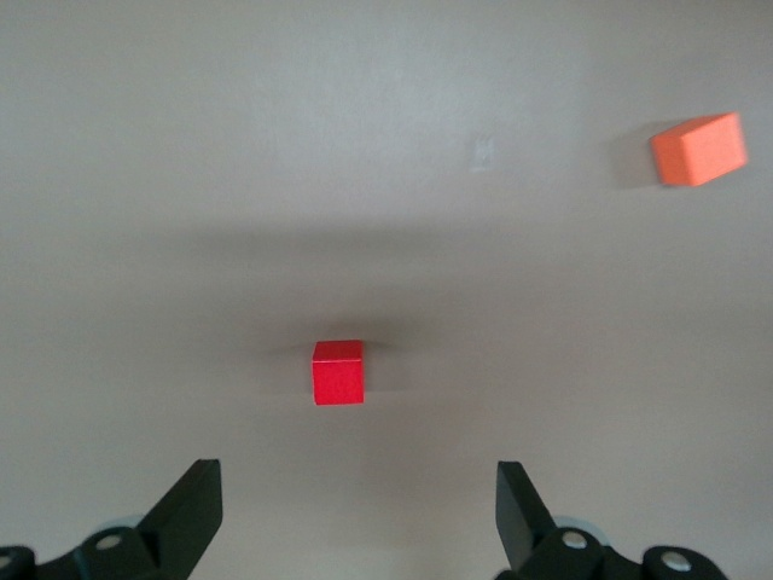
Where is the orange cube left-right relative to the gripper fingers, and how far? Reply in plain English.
That's 29.0 cm to the right.

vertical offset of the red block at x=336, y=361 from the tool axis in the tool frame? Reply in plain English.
It's 2.5 cm down in the gripper's frame.

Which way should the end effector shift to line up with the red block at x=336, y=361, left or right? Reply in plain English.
Left!

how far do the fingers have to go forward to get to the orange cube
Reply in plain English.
26.5 cm forward.

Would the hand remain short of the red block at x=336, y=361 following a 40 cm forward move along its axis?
No.

